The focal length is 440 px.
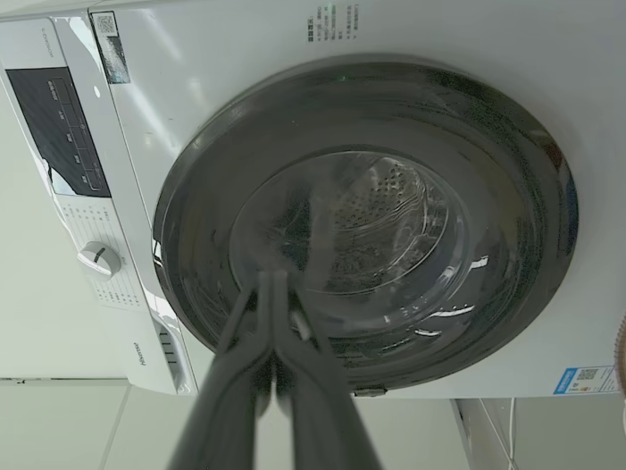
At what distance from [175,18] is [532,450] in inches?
49.02

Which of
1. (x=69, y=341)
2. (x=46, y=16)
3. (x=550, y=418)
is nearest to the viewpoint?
(x=46, y=16)

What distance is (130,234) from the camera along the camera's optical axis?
21.31 inches

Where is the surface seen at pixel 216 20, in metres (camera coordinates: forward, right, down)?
(0.404, -0.089, -0.195)

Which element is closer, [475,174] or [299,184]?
[475,174]

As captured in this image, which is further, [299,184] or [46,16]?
[299,184]

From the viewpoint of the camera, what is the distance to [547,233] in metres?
0.499

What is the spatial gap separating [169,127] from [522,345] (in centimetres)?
57.0

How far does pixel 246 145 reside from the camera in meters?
0.435

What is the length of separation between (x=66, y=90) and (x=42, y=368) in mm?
1413

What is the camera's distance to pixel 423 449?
4.544 ft

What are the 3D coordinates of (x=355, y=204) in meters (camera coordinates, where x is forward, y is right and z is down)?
(0.570, 0.052, -0.039)

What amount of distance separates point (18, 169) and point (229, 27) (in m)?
0.835

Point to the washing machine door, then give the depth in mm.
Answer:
(364, 230), 595 mm

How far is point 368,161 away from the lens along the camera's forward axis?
530mm

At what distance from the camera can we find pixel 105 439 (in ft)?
4.509

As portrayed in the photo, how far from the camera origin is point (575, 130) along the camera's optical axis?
481mm

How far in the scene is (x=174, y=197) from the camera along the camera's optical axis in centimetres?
45.3
